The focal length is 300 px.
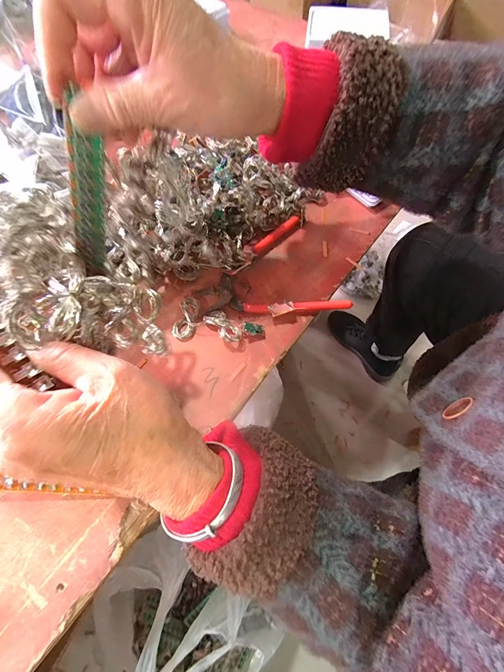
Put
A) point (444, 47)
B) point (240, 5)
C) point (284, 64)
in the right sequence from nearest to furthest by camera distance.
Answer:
point (284, 64) < point (444, 47) < point (240, 5)

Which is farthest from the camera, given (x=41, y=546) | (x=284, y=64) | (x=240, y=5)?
(x=240, y=5)

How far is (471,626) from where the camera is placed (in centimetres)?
14.5

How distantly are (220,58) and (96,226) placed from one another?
130 millimetres

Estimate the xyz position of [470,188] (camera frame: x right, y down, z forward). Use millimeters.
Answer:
(172, -117, 237)

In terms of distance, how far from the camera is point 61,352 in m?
0.156

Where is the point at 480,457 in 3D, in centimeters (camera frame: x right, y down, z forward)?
(12.9, 6.8, 16.9)

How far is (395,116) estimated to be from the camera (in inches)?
7.76

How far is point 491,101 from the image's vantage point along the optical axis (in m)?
0.198

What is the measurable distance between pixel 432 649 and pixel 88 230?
1.095ft

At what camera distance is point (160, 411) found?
0.154 m

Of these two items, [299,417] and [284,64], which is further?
[299,417]

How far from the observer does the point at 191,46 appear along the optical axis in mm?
155

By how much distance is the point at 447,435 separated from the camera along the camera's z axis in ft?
0.659

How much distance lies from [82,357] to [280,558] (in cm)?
15.5

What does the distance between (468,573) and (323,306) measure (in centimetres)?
21.0

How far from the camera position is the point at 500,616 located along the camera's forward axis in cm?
13.9

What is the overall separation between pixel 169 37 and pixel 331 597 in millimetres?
323

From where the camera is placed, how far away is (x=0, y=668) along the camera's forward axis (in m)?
0.199

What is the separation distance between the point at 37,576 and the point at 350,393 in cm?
72.7

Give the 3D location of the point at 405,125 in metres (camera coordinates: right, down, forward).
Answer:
(0.104, -0.142, 0.203)

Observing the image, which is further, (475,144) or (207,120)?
(475,144)

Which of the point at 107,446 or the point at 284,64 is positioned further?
the point at 284,64
